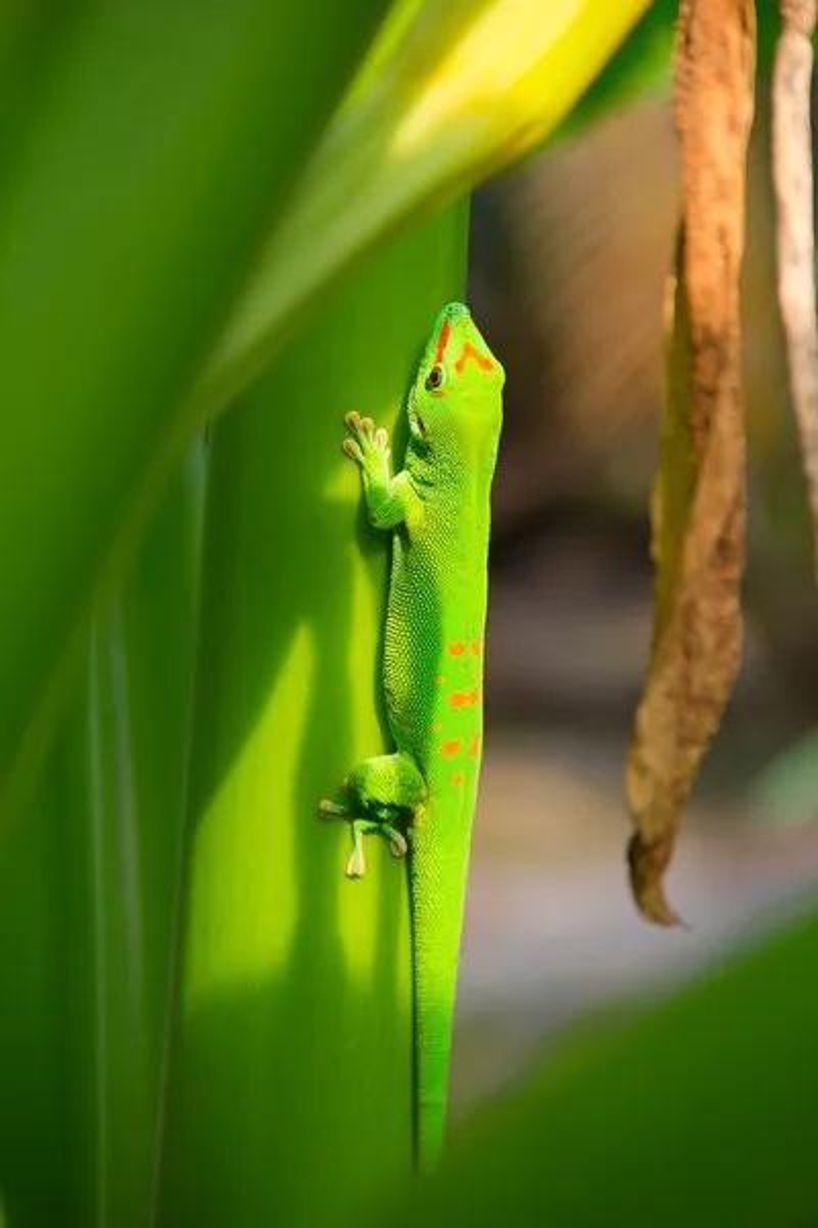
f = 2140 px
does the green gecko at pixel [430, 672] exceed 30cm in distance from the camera Yes
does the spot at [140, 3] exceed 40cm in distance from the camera No
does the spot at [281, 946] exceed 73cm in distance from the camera No
